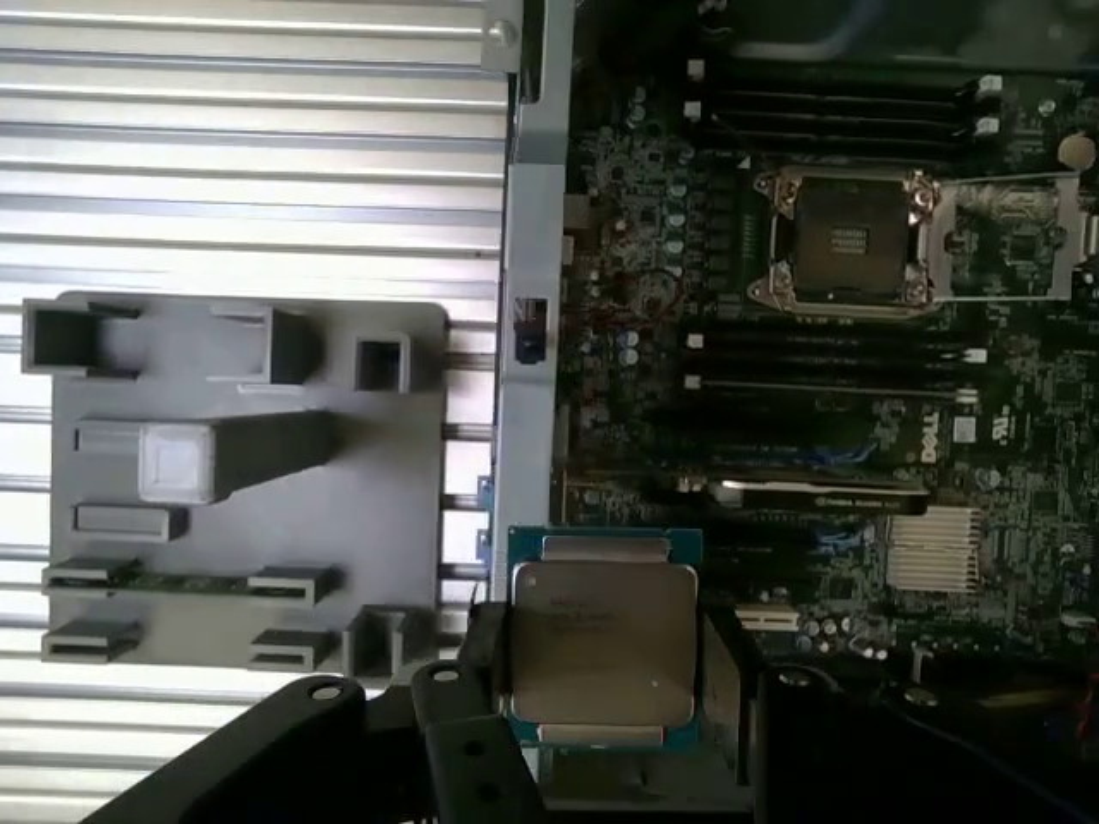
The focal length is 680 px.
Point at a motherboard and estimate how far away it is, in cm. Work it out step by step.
Position in the image: (830, 301)
Opposite edges: (822, 654), (846, 66)
Size in pixels = √((846 - 822)² + (654 - 66)²) = 588 px
Actual size ≈ 30.8 cm
Distance = focal length × actual size / size in pixels = 680 × 30.8 / 588 = 35.6 cm
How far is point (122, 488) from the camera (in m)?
0.375
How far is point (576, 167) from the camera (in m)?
0.349
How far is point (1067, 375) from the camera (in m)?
0.356
